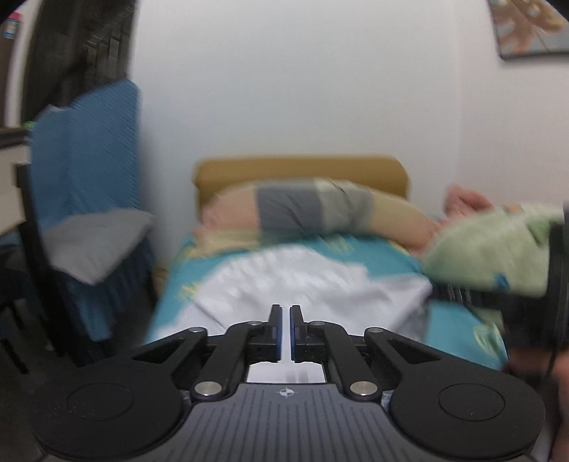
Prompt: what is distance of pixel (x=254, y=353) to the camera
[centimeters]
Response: 10 centimeters

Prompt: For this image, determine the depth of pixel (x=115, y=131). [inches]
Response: 28 inches

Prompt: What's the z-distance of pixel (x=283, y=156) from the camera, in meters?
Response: 0.96 meters

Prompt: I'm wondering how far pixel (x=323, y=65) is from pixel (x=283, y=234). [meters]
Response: 0.76 meters

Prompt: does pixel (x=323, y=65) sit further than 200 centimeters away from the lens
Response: no

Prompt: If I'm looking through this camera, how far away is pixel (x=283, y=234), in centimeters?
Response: 62 centimeters

